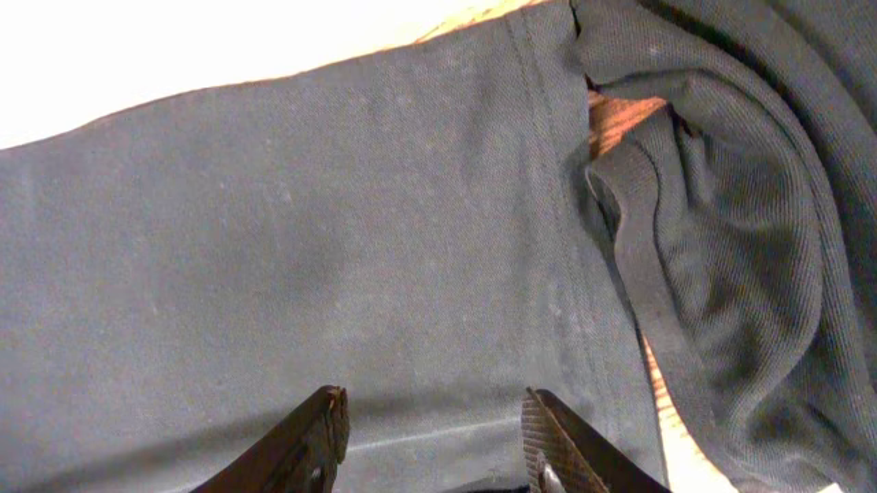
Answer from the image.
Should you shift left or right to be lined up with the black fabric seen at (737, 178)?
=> That's right.
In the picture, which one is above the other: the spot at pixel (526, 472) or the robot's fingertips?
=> The robot's fingertips appear above the spot at pixel (526, 472) in the picture.
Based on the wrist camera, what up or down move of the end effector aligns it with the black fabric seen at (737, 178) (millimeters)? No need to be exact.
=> Jog 34 millimetres up.
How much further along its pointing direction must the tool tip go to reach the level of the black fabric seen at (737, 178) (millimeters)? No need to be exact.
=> Estimated 57 millimetres.
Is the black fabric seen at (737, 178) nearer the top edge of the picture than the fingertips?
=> Yes.
